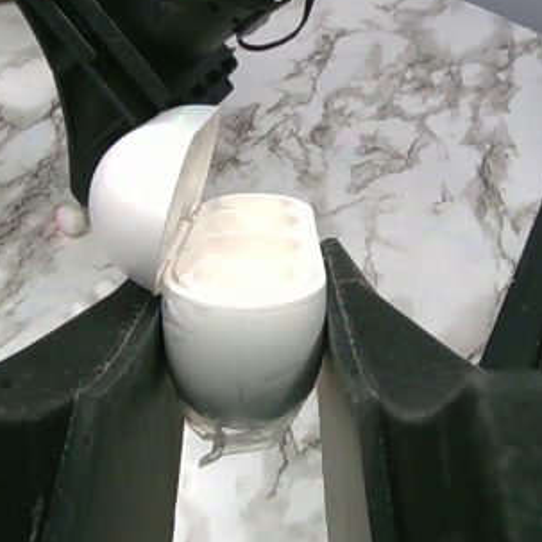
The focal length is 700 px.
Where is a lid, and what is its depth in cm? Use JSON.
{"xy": [149, 177], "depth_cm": 9.8}
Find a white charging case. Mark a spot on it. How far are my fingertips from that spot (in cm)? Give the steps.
Where the fingertips would meet: pixel (253, 256), depth ≈ 14.9 cm
White charging case: pixel (233, 262), depth ≈ 10.6 cm
Ahead = object depth - fingertip depth = 10.6 - 14.9 = -4.3 cm
Right of the fingertips ≈ -0.1 cm
Down from the fingertips ≈ -0.5 cm
Total distance = sqrt(ahead^2 + right^2 + down^2) = sqrt((-4.3)^2 + (-0.1)^2 + (-0.5)^2) = 4.3 cm
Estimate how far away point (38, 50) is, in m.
0.497
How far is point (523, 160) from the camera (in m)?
0.525
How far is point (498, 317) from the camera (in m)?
0.408
